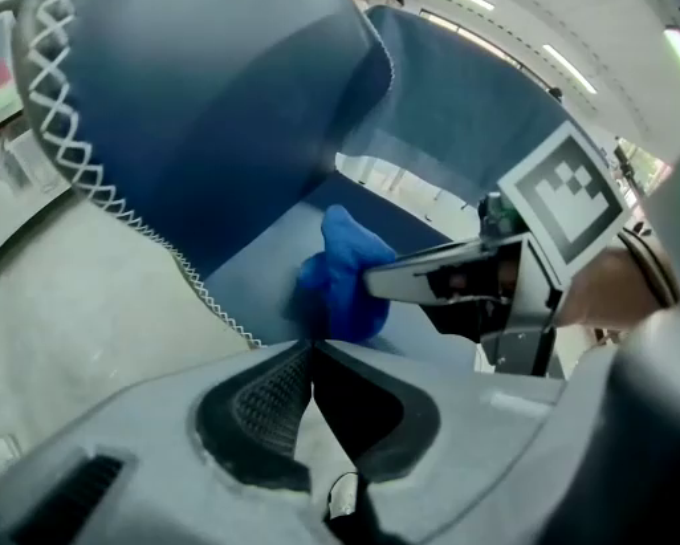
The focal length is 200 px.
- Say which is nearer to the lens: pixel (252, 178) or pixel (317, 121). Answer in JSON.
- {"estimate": "pixel (252, 178)"}
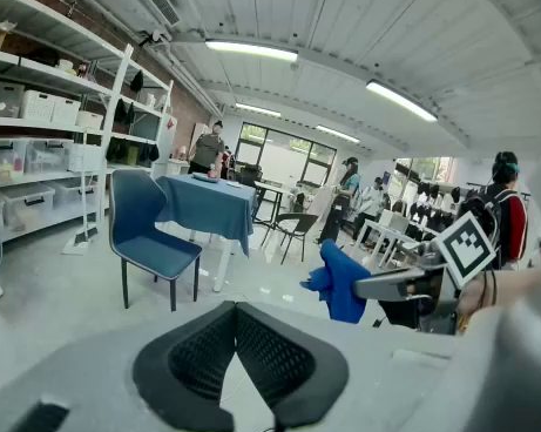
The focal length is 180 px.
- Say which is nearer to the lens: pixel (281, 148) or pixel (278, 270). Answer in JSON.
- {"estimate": "pixel (278, 270)"}
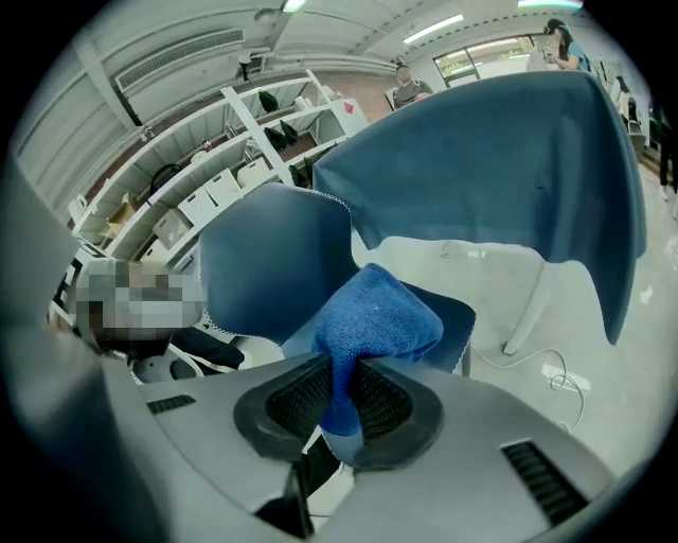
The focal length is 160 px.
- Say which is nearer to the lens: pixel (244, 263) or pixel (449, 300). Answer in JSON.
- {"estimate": "pixel (449, 300)"}
